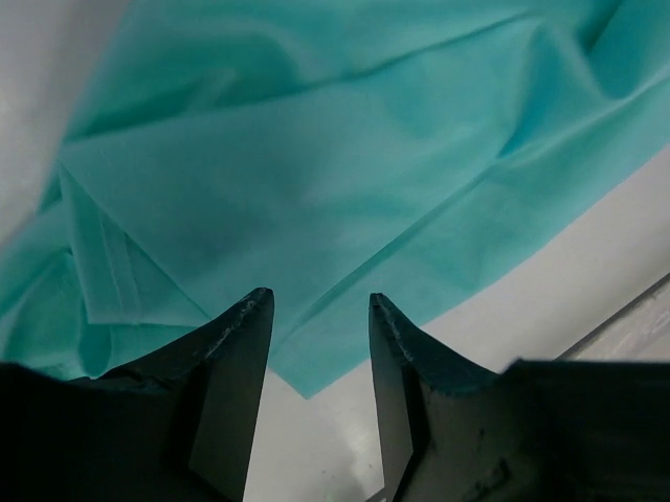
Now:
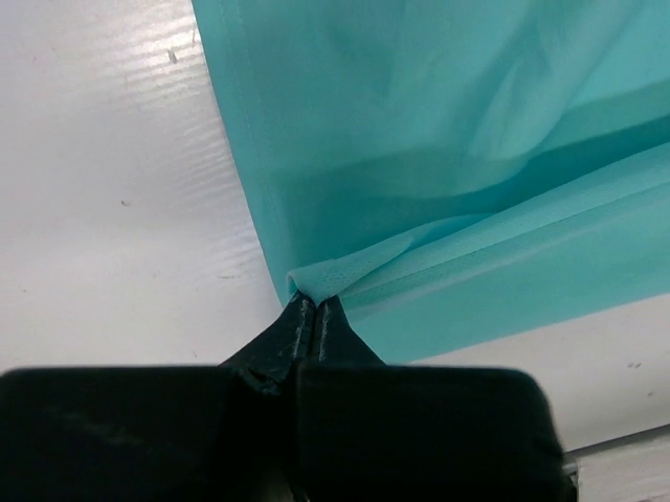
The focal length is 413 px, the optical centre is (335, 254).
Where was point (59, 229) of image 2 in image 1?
out of view
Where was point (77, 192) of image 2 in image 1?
out of view
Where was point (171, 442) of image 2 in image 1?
on the gripper
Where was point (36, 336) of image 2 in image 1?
out of view
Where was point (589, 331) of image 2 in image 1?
hidden
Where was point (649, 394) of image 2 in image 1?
hidden
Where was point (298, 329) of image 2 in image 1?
on the gripper
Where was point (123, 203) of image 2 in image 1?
out of view
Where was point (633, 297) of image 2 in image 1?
hidden
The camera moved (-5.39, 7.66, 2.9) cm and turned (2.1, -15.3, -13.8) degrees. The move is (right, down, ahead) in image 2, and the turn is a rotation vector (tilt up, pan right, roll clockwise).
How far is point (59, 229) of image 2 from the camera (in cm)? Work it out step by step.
Match in image 1: out of view, so can't triangulate
Depth ≈ 18.1 cm
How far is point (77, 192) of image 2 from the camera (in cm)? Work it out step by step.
Match in image 1: out of view, so can't triangulate
Depth ≈ 17.3 cm
